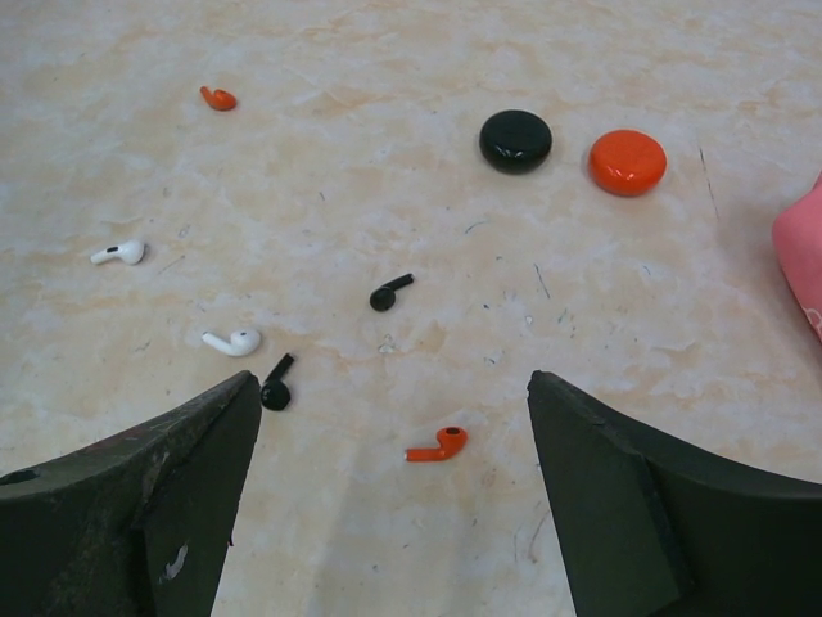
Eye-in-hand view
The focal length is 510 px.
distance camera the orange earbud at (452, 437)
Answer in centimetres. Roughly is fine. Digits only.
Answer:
25
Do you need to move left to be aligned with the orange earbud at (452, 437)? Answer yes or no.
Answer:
no
